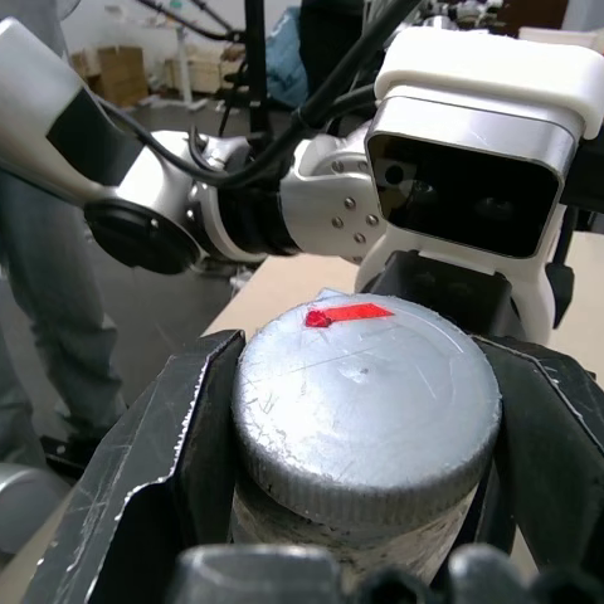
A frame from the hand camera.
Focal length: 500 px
* **required jaw opening for the ribbed grey lid:** 42 millimeters
* **the ribbed grey lid depth:** 77 millimeters
